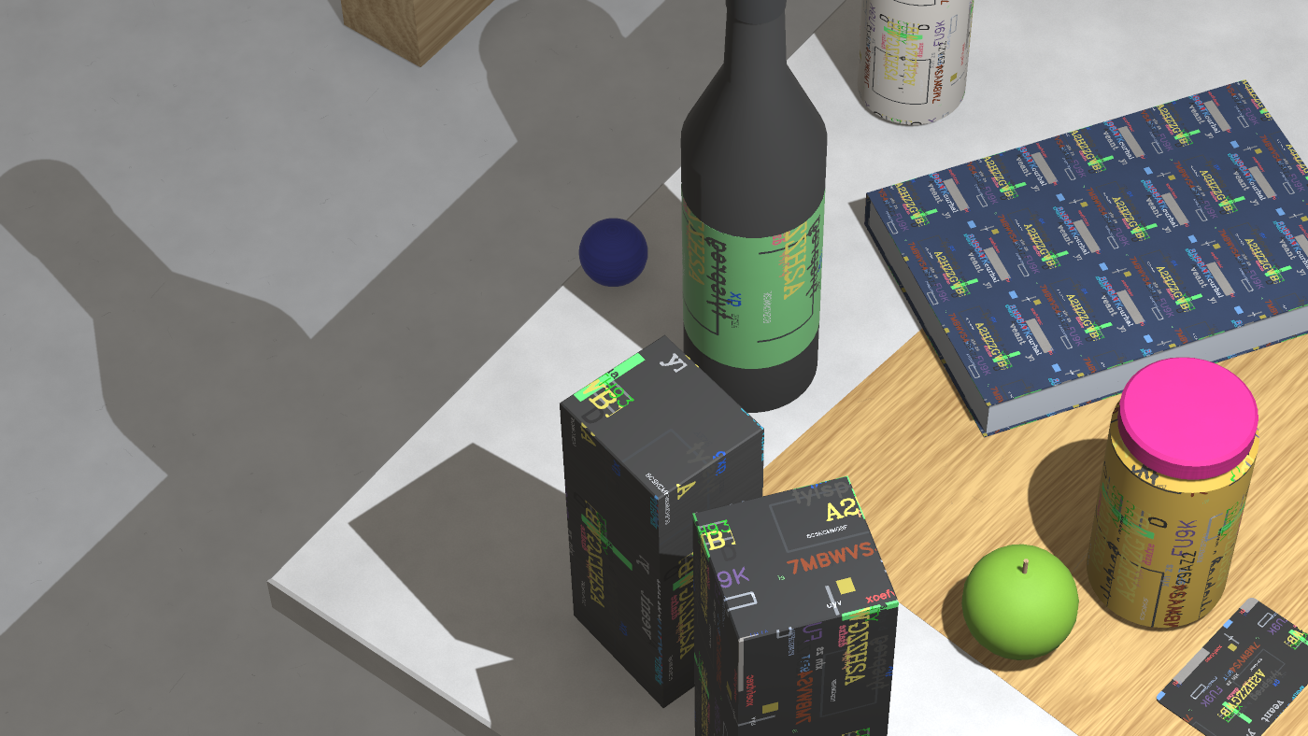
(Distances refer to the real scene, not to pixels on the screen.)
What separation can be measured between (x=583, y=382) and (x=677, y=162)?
1061 millimetres

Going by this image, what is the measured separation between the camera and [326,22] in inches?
111.98

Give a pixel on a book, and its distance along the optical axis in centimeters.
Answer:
[1103, 253], 170.1 centimeters

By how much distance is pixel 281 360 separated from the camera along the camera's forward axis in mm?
2592

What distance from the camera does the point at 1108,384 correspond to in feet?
5.464

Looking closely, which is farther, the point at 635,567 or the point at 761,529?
the point at 635,567

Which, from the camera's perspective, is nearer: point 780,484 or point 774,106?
point 774,106

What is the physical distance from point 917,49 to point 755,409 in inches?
9.58

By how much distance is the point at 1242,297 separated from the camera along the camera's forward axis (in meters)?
1.679

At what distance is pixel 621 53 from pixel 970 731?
1.374m

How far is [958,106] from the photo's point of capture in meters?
1.804

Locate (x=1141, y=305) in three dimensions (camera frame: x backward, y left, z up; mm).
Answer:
(-1676, -273, 35)

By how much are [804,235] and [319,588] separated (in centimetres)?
32.2

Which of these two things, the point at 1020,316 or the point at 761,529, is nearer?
the point at 761,529

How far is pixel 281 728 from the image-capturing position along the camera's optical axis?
7.750ft

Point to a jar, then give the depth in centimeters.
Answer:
(1172, 491), 147.7 centimeters

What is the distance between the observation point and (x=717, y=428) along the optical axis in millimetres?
1431

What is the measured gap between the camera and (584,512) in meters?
1.494

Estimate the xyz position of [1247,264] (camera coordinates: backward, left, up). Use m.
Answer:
(-1.694, -0.336, 0.059)
